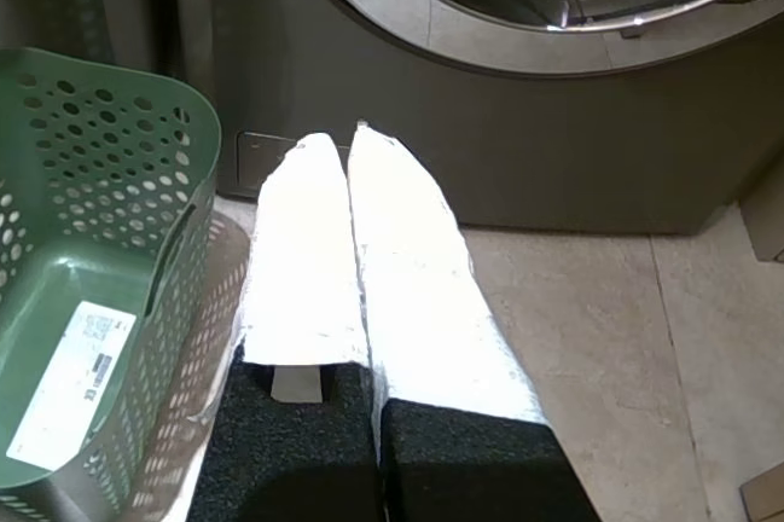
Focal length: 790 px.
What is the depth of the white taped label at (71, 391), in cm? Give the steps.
Actual size ≈ 18.9 cm
Endpoints: (36, 464), (111, 308)
Size in the image = sqrt((111 - 36)^2 + (464 - 308)^2) = 173 px
Depth = focal length * actual size / size in the image = 790 * 18.9 / 173 = 86.3 cm
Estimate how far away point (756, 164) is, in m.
0.864
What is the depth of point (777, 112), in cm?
78.7
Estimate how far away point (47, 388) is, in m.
0.875
